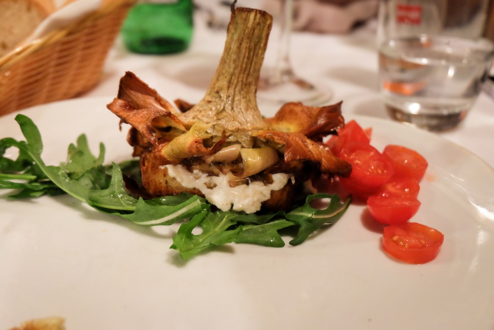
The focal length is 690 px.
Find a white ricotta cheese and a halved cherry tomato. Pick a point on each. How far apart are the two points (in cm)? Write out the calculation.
White ricotta cheese: pixel (228, 192), depth ≈ 27.8 cm
Halved cherry tomato: pixel (412, 242), depth ≈ 25.7 cm
Difference across the image ≈ 7.2 cm
Depth difference = 27.8 - 25.7 = 2.1 cm
Distance = √(difference across the image² + depth difference²) = √(7.2² + 2.1²) = 7.5 cm
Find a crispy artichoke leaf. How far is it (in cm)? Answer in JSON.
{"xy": [307, 151], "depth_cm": 27.3}
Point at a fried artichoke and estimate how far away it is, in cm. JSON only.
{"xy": [230, 132], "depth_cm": 28.2}
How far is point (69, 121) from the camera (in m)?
0.344
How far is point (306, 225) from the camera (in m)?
0.271
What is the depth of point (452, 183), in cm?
30.2
